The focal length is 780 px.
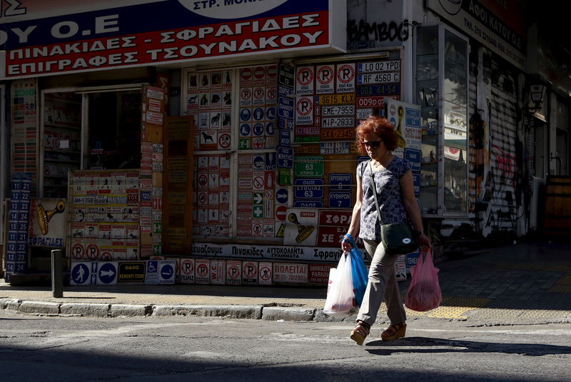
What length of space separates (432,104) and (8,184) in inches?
311

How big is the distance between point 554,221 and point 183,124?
8851 mm

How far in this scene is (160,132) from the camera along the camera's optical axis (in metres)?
12.8

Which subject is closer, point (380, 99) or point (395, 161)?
point (395, 161)

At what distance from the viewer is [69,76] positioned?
46.0ft

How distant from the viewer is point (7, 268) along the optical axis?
1301 cm

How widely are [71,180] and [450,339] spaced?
27.6 ft

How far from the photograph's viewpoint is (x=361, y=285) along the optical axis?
22.4 ft

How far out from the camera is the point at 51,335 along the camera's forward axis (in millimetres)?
7504

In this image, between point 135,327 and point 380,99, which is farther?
point 380,99

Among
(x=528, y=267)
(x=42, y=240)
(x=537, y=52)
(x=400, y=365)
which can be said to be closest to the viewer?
(x=400, y=365)

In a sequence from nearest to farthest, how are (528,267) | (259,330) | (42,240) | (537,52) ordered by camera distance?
(259,330), (528,267), (42,240), (537,52)

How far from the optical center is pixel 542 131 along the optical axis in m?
18.6

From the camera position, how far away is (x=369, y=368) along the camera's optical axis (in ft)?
17.3

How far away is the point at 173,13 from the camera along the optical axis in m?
12.6

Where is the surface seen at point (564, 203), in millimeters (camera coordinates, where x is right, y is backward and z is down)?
(6105, -17031, 266)

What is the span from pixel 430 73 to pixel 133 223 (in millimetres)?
5322

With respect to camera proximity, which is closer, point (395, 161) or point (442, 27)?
point (395, 161)

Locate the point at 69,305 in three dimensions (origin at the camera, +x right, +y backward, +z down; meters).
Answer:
(-2.81, -10.12, 1.50)

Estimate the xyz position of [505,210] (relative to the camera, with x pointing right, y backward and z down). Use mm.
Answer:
(4513, -15938, 410)

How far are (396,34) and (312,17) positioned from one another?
132 centimetres

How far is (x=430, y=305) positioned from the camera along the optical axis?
22.2ft

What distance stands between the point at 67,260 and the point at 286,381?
942 centimetres
